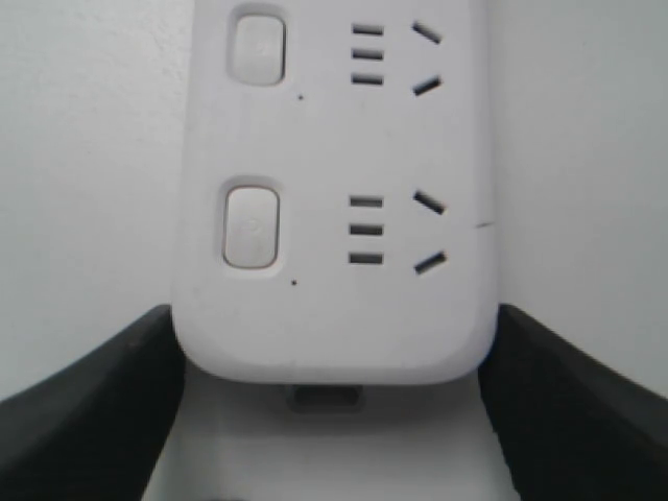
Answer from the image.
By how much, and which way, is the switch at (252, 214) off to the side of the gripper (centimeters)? Around 1.9 centimeters to the left.
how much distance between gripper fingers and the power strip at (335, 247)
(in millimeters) Something like 29 millimeters.
